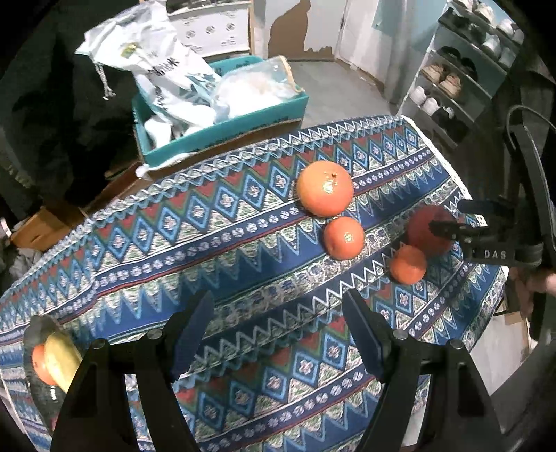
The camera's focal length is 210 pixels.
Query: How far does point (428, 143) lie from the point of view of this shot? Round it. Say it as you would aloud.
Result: Thirty-one centimetres.
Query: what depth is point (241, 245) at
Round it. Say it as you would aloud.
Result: Twenty-four centimetres.
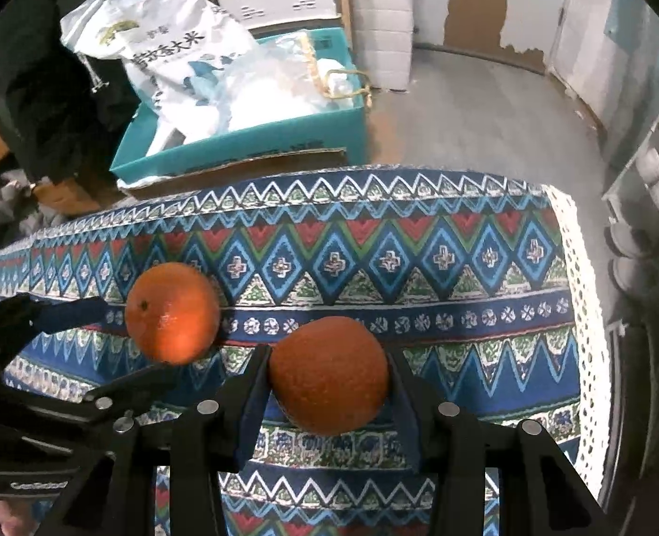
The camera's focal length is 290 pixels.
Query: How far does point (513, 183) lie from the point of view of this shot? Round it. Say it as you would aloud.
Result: Eighteen centimetres.
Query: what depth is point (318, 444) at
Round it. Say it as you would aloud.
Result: Sixteen centimetres.
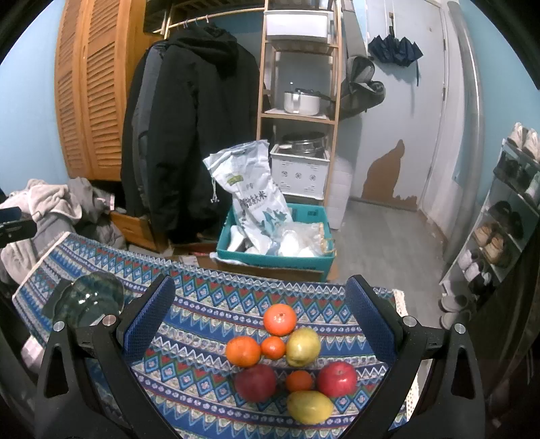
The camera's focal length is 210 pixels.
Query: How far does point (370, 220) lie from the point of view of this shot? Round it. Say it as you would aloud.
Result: One hundred thirty-eight centimetres.
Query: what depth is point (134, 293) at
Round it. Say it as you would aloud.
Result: Forty-three centimetres.
